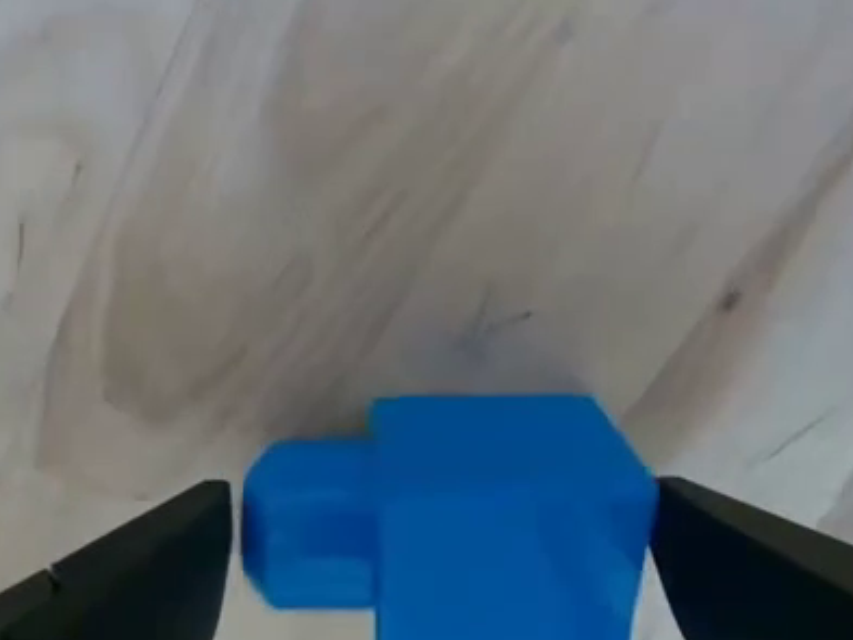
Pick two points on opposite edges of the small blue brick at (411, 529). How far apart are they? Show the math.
True size ≈ 5.8 cm
Edge pixels: (244, 529), (652, 529)
Size in the image = 652 - 244 = 408 px
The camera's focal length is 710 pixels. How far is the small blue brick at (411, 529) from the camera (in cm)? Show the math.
Distance = focal length × true size / size in the image = 710 × 5.8 / 408 = 10.1 cm
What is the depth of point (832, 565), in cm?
7.3
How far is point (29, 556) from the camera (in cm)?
13.6
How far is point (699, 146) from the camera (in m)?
0.11
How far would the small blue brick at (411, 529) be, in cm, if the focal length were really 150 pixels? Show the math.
Distance = focal length × true size / size in the image = 150 × 5.8 / 408 = 2.1 cm
